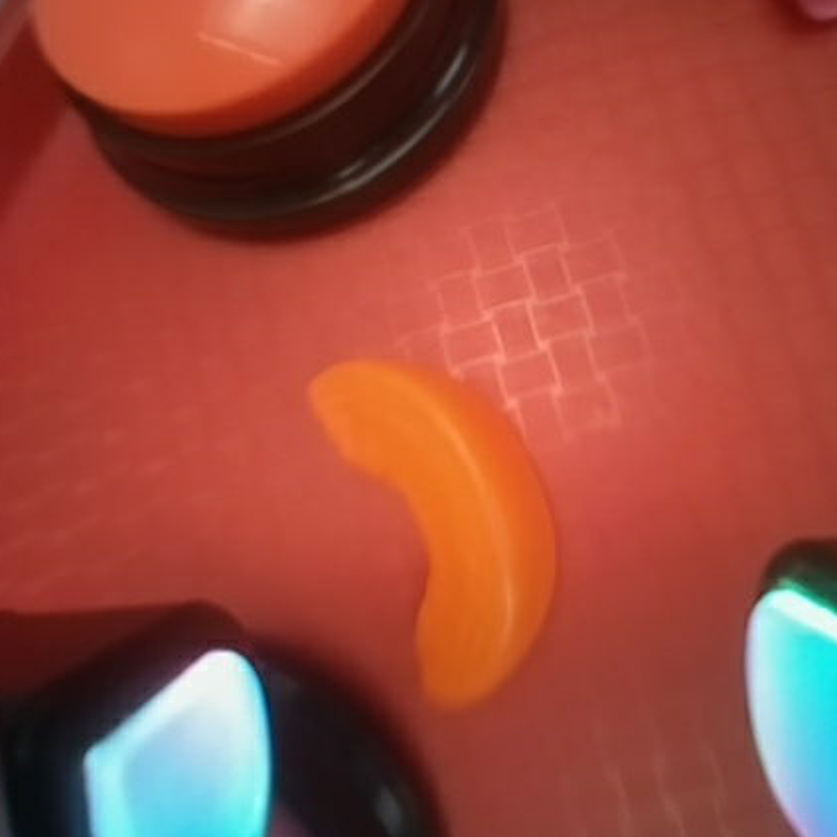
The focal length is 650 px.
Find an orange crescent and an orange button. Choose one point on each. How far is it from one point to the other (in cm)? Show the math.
Orange crescent: at (453, 524), depth ≈ 10.9 cm
Orange button: at (253, 36), depth ≈ 9.5 cm
Difference in the image plane ≈ 8.1 cm
Depth difference = 10.9 - 9.5 = 1.4 cm
Straight-line distance = sqrt(difference in the image plane^2 + depth difference^2) = sqrt(8.1^2 + 1.4^2) = 8.2 cm
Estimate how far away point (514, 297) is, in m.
0.121
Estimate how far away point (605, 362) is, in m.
0.119
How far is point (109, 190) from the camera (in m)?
0.130
